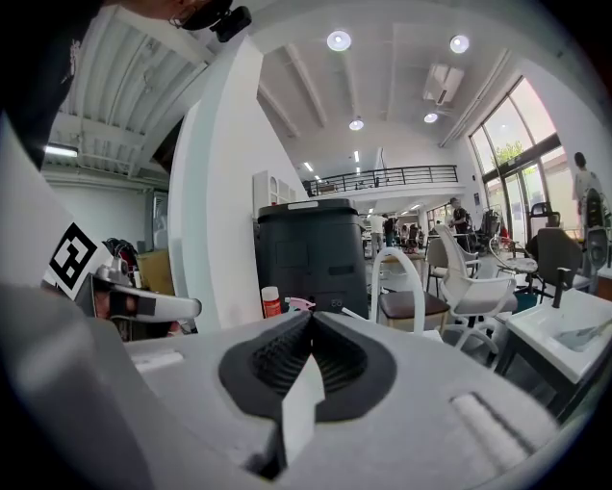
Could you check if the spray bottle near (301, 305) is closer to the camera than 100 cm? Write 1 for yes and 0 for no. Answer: 1
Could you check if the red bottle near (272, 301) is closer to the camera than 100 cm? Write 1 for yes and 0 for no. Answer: 1
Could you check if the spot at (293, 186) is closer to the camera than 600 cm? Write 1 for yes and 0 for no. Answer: 1
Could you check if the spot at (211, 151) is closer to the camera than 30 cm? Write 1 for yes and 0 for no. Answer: 0
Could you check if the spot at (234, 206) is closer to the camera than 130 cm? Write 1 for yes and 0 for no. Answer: 1
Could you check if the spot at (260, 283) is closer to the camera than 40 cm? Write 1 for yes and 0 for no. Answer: 0
